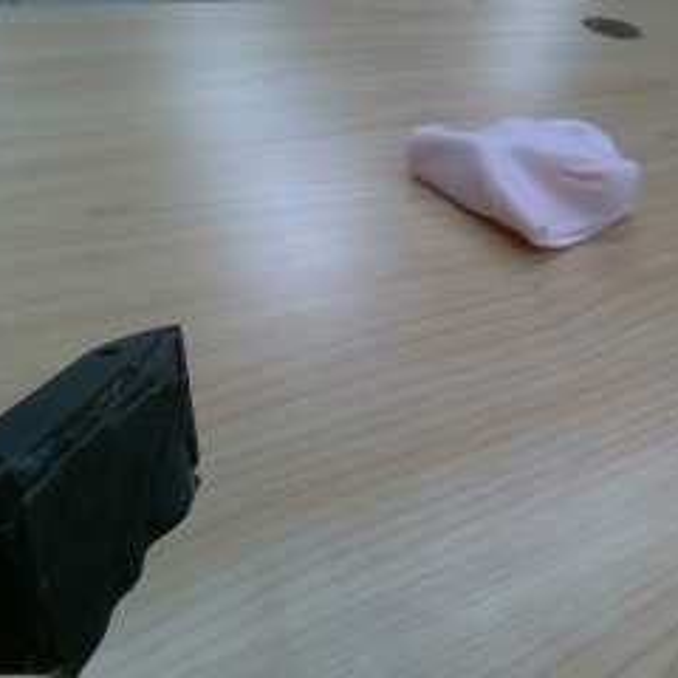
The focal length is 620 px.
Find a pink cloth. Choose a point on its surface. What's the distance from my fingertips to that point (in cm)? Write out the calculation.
Where the fingertips would meet: at (484, 380), depth ≈ 11.4 cm
Pink cloth: at (538, 173), depth ≈ 25.4 cm
Forward = object depth - fingertip depth = 25.4 - 11.4 = 14.0 cm
Right of the fingertips ≈ 3.4 cm
Down from the fingertips ≈ -7.6 cm
Straight-line distance = √(forward² + right² + down²) = √(14.0² + 3.4² + (-7.6)²) = 16.3 cm
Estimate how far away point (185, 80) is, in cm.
32.8
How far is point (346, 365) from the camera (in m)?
0.195
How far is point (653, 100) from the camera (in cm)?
38.4
